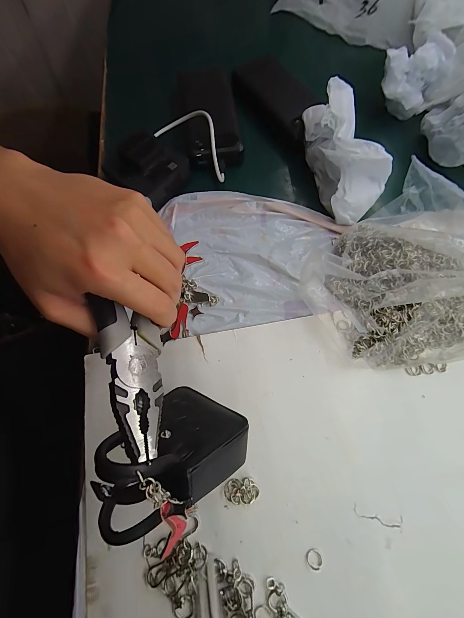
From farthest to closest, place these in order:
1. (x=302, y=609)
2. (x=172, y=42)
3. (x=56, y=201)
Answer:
(x=172, y=42) → (x=302, y=609) → (x=56, y=201)

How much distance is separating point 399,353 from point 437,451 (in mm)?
96

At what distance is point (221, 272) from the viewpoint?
29.8 centimetres

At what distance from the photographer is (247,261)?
30.1 centimetres

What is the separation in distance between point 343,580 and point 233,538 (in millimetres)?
96

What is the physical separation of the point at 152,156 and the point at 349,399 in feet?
1.10

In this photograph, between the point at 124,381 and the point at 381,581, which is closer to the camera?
the point at 124,381

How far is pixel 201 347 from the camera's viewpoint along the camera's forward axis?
0.888ft

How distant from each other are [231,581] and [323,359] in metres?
0.20

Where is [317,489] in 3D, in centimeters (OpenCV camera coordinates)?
(7.6, 16.1, 23.4)

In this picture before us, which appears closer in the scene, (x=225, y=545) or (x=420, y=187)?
(x=225, y=545)

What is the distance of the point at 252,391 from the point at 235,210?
0.688ft

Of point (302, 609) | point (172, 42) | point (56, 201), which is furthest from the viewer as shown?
point (172, 42)

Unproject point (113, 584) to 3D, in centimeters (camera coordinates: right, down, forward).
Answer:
(-9.6, 22.2, 21.0)

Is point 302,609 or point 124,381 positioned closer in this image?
point 124,381

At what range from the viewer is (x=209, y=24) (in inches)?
24.01

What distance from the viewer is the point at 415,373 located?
0.868ft

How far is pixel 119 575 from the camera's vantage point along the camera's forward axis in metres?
0.21

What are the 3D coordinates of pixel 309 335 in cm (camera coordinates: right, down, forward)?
(8.3, 2.8, 27.8)

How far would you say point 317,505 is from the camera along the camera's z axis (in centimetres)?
23.0

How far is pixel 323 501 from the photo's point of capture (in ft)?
0.76

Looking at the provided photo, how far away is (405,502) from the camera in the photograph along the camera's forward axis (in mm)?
234
